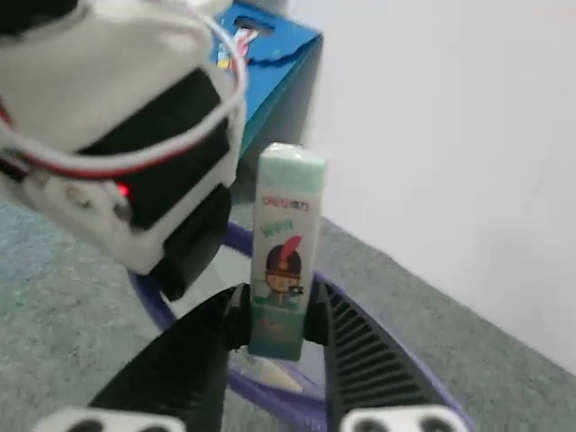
What depth would a depth sensor at the camera report for the point at (519, 257) (centimetres)? Answer: 38.9 centimetres
Say which is nearer to the lens: the point at (50, 319) or the point at (222, 321). Answer: the point at (222, 321)
Need the farther of the point at (414, 153) and the point at (229, 333) from the camera. Answer: the point at (414, 153)
Along the viewing direction, how far away is the point at (458, 133) (centimetres)? Answer: 40.1 centimetres
Distance of the point at (448, 257) from the lens (centimetres)? Answer: 44.0 centimetres
